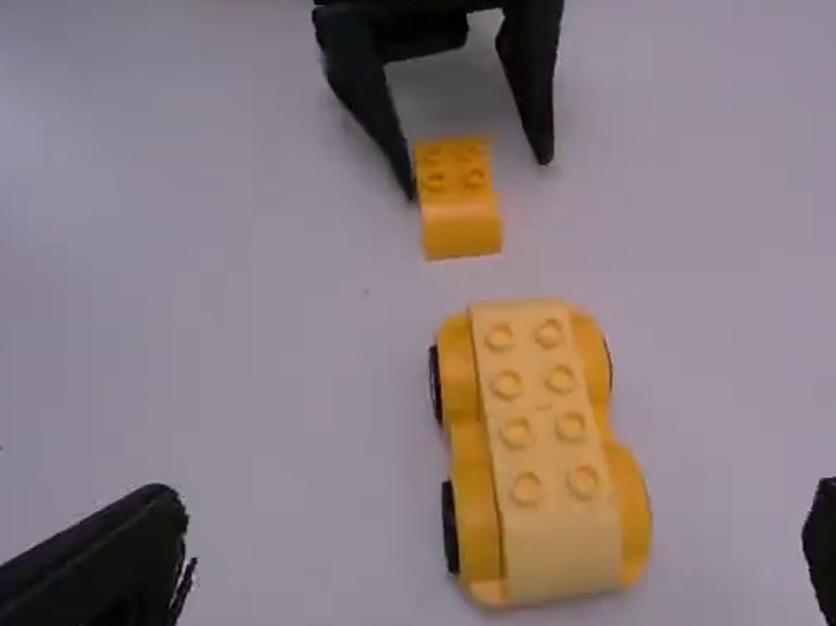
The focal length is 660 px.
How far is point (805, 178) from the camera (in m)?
0.310
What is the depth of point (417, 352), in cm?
24.5
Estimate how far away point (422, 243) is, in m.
0.275
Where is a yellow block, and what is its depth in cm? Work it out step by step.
Location: (457, 197)
Opposite edges: (420, 202), (495, 194)
Size in the image = √((495 - 420)² + (202 - 194)²) = 75 px
Physical size ≈ 3.1 cm
Depth = focal length × physical size / size in the image = 660 × 3.1 / 75 = 27.3 cm
